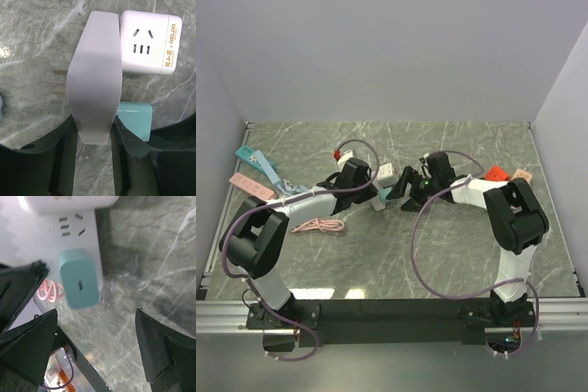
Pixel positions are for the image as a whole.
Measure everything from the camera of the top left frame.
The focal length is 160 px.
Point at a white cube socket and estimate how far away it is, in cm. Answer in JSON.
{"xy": [150, 43], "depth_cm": 14.8}
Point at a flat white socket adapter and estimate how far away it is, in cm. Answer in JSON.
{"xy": [94, 77], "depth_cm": 9.3}
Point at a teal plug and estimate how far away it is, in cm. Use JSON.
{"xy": [135, 120], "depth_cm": 16.3}
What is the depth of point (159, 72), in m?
0.15
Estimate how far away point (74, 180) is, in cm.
21.7
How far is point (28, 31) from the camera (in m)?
0.16
